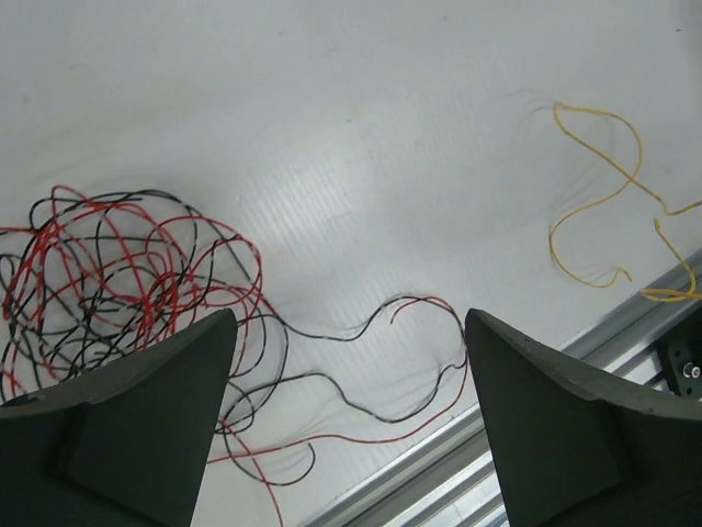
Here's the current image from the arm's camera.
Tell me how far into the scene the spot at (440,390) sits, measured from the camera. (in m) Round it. 0.31 m
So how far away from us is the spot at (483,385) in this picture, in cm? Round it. 13 cm
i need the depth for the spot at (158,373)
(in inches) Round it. 4 in
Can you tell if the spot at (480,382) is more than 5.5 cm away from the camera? Yep
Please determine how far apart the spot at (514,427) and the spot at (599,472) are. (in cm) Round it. 4 cm
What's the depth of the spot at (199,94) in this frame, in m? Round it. 0.25 m
